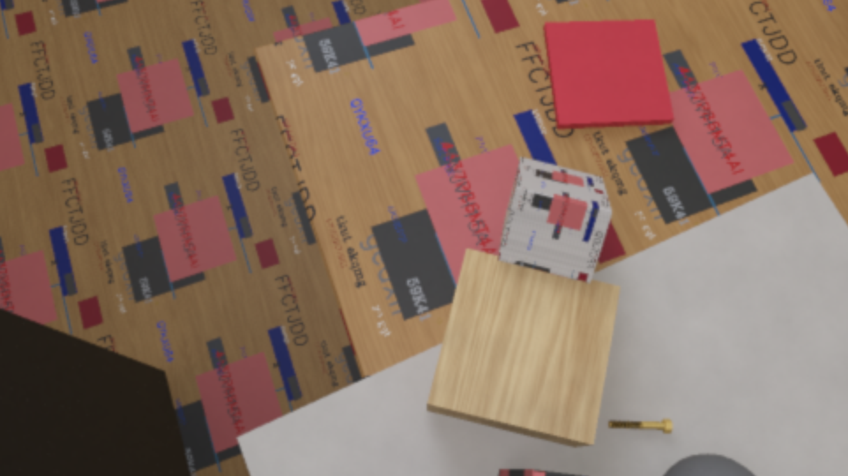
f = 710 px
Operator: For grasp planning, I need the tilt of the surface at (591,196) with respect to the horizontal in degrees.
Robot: 51
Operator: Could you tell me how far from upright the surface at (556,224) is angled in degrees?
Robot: 51
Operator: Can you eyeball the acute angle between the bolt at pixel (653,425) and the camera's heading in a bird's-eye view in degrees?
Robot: 87
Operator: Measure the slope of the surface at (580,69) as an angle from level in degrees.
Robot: 0
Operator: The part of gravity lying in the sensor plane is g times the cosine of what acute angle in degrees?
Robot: 72
